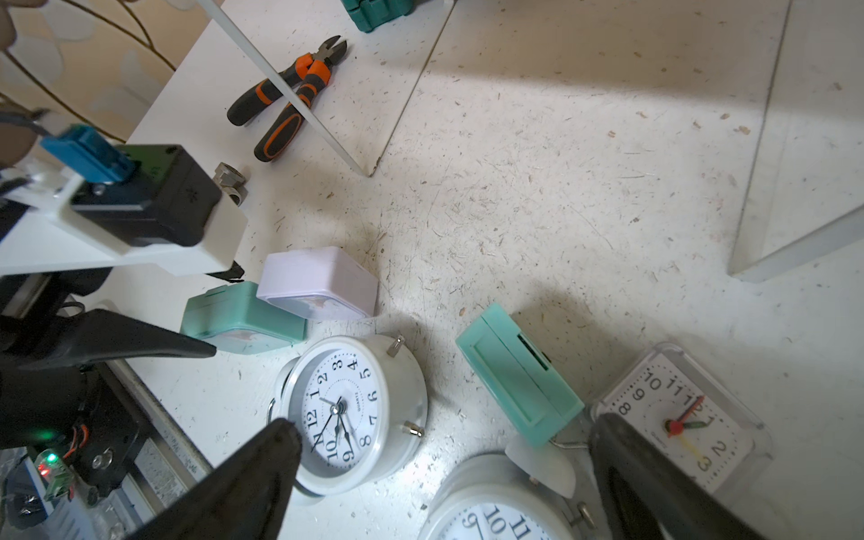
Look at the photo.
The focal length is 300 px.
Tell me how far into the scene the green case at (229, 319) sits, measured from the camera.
About 8.0 in.
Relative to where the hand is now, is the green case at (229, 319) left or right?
Left.
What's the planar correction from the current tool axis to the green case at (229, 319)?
5.7 in left / 1.4 in down.
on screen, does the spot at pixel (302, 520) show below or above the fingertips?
Below.
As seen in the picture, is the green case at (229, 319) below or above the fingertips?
Above.
